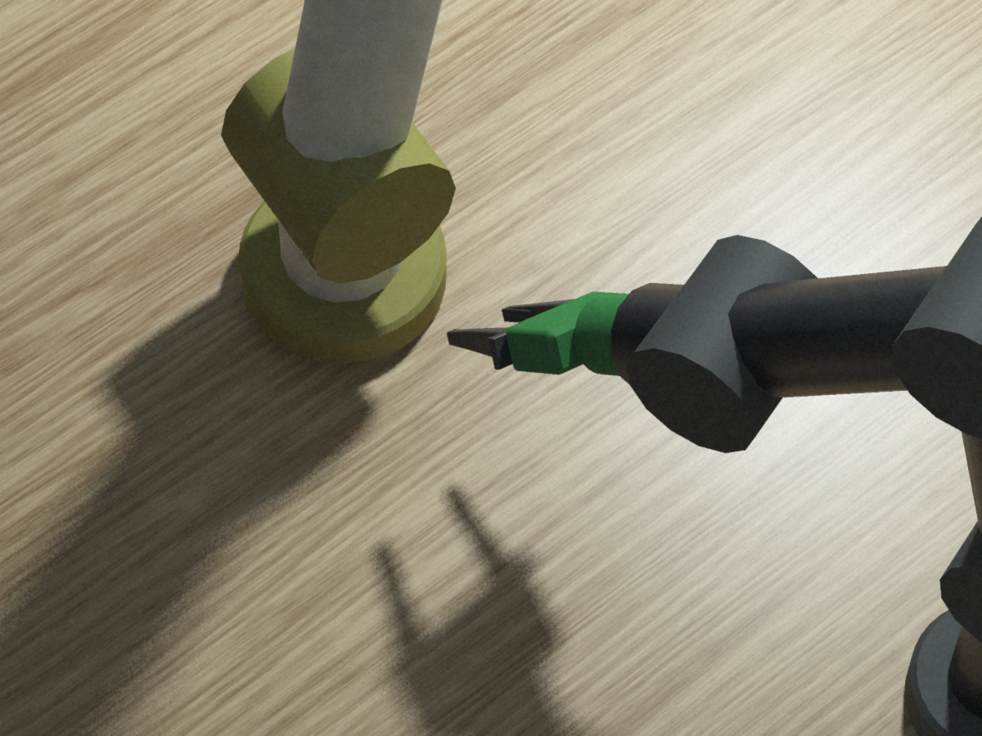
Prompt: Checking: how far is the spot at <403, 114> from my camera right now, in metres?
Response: Around 1.94 metres.

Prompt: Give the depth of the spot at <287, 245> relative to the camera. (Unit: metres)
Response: Close to 2.06 metres.

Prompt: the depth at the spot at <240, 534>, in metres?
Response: Estimated at 2.03 metres.

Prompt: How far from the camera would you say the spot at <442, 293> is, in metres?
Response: The depth is 2.12 metres.

